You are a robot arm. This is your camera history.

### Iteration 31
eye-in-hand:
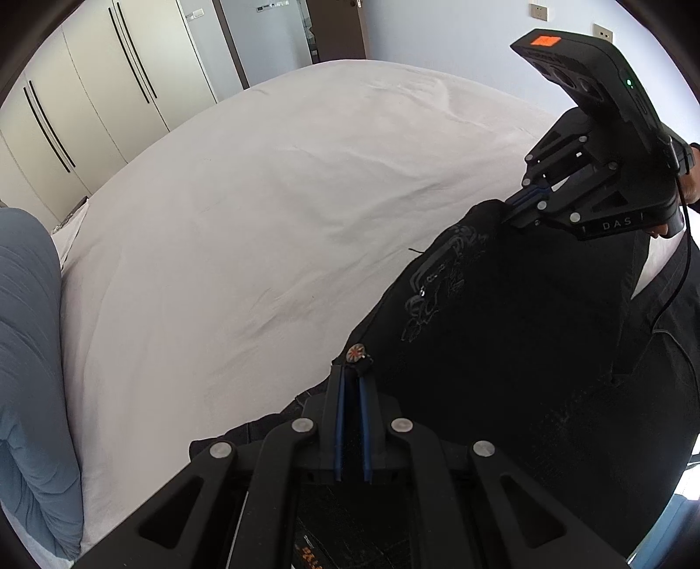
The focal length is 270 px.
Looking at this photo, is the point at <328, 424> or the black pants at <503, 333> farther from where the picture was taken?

the black pants at <503, 333>

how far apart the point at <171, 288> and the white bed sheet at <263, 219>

approximately 145 millimeters

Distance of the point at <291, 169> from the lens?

approximately 349 millimeters

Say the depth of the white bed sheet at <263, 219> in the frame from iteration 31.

approximately 308 millimeters

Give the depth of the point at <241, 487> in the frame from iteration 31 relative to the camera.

approximately 64 millimeters


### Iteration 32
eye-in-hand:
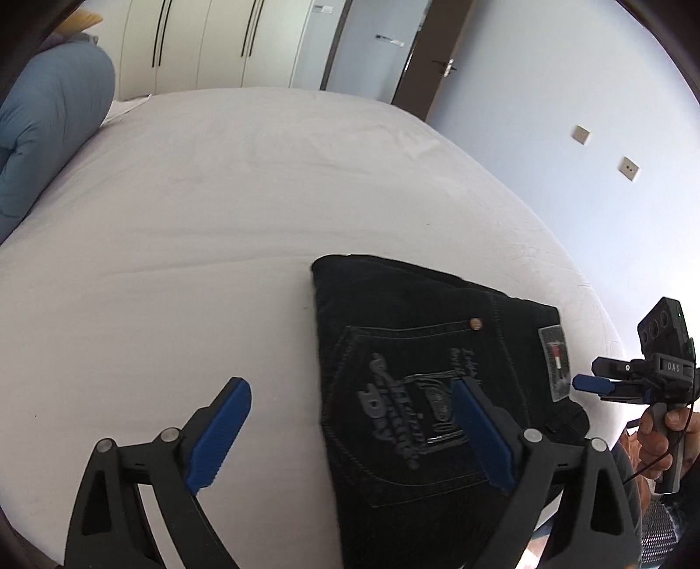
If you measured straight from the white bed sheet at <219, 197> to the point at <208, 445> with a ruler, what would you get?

approximately 338 millimeters

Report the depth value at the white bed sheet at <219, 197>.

approximately 318 millimeters

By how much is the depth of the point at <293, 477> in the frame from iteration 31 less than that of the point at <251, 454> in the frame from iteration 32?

81 millimeters

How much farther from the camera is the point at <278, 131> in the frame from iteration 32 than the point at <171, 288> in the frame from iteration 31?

229 millimeters

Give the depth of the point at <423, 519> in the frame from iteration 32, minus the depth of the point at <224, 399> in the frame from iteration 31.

-94 millimeters

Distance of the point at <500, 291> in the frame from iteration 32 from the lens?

approximately 308 millimeters

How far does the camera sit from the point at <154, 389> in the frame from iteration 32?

approximately 154 millimeters

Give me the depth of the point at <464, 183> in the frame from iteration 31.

approximately 286 millimeters

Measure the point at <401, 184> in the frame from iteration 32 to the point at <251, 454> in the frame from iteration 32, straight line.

approximately 455 millimeters

